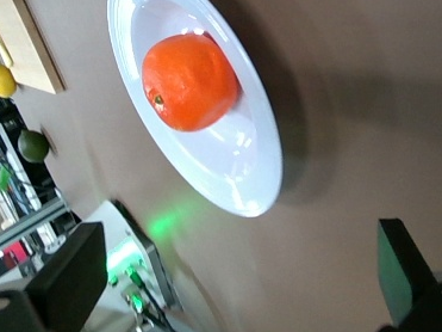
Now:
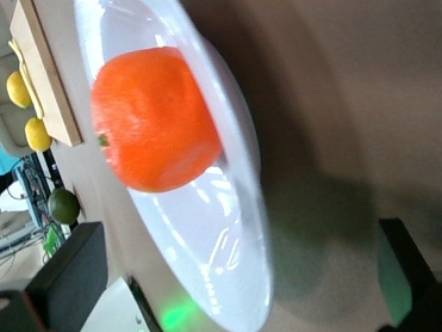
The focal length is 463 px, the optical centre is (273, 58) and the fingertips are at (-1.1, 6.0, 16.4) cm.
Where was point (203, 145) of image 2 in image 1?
[225, 100]
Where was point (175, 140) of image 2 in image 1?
[209, 98]
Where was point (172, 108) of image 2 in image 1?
[207, 77]
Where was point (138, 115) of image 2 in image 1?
[186, 84]
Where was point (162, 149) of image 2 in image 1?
[201, 105]
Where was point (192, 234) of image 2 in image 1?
[208, 158]
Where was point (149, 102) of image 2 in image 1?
[193, 75]
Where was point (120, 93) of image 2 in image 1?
[172, 69]
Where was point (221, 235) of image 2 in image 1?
[236, 157]
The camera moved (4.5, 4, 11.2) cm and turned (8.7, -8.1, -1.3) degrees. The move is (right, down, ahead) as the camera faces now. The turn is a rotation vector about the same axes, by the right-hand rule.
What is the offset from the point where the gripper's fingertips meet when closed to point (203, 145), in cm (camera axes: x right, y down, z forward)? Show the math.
Match in image 1: (225, 100)
Lens distortion: small
Corrected for the turn = (225, 100) rotated by (-8.7, 8.1, 1.3) degrees = (289, 172)
Disparity in x = 289 - 203 = 86 px
Pixels from centre = 289 - 273 = 16 px
Depth = (focal length * move right - pixels from centre * move ahead) / disparity = (463 * 4.5 - 16 * 11.2) / 86 = (2083.5 - 179.2) / 86 = 1904.3 / 86 = 22.1 cm
Right of the camera = (x - centre x) * depth / focal length = (203 - 273) * 22.1 / 463 = -3.3 cm
Down from the camera = (y - centre y) * depth / focal length = (145 - 58) * 22.1 / 463 = 4.2 cm
Offset = (right, down, depth) - fingertips = (-3.3, 4.2, 22.1) - (-1.1, 6.0, 16.4) = (-2.2, -1.8, 5.7) cm
Between the fingers? no
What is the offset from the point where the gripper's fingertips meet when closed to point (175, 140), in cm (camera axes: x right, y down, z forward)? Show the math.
Match in image 1: (209, 98)
Lens distortion: small
Corrected for the turn = (209, 98) rotated by (-8.7, 8.1, 1.3) degrees = (273, 169)
Disparity in x = 273 - 175 = 98 px
Pixels from centre = 273 - 273 = 0 px
Depth = (focal length * move right - pixels from centre * move ahead) / disparity = (463 * 4.5 - 0 * 11.2) / 98 = (2083.5 - 0) / 98 = 2083.5 / 98 = 21.3 cm
Right of the camera = (x - centre x) * depth / focal length = (175 - 273) * 21.3 / 463 = -4.5 cm
Down from the camera = (y - centre y) * depth / focal length = (140 - 58) * 21.3 / 463 = 3.8 cm
Offset = (right, down, depth) - fingertips = (-4.5, 3.8, 21.3) - (-1.1, 6.0, 16.4) = (-3.4, -2.2, 4.9) cm
Between the fingers? no
